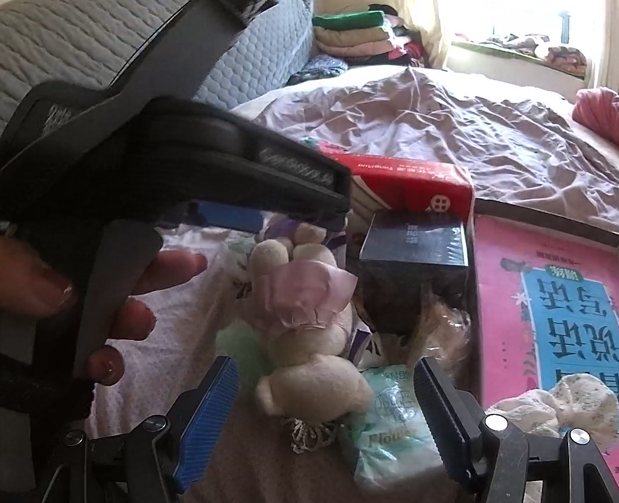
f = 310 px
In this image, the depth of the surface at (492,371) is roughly 17 cm.
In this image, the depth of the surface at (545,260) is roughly 25 cm.
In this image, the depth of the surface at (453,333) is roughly 16 cm.
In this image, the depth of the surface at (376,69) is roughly 138 cm.
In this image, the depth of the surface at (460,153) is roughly 47 cm.
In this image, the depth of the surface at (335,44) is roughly 157 cm.
